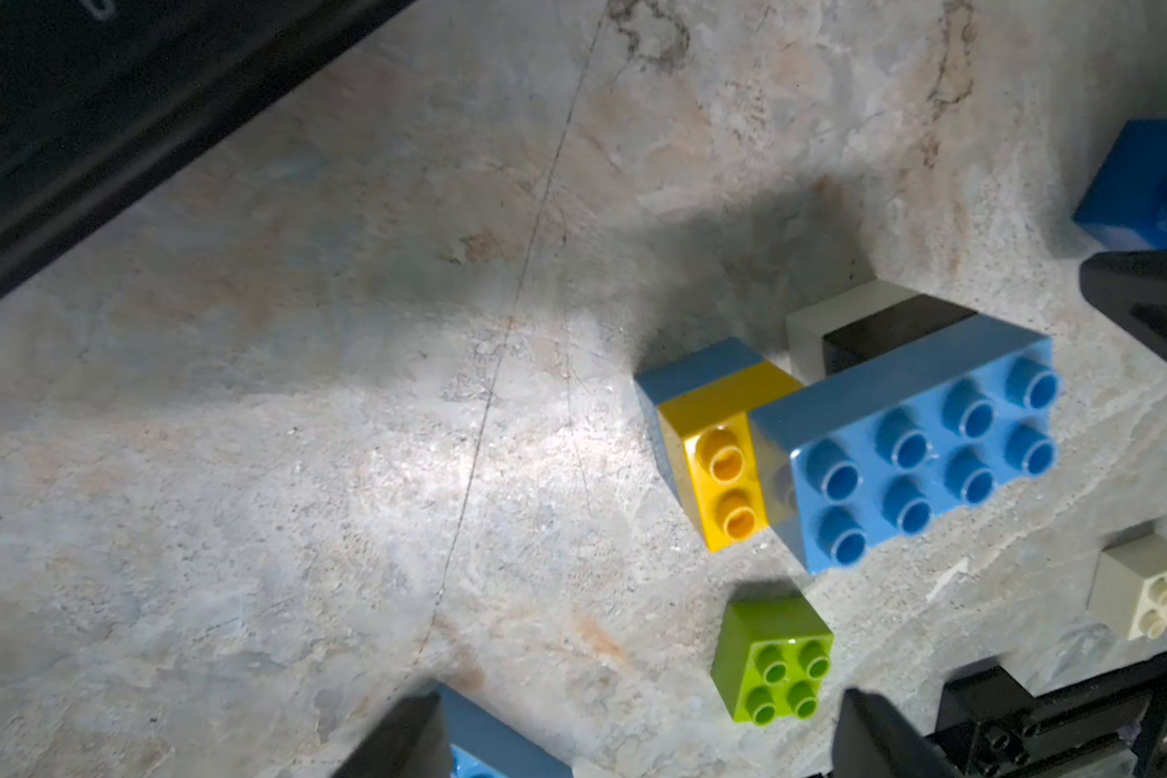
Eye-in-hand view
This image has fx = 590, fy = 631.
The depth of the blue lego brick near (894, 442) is 4.6 in.
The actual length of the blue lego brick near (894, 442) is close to 2.6 in.
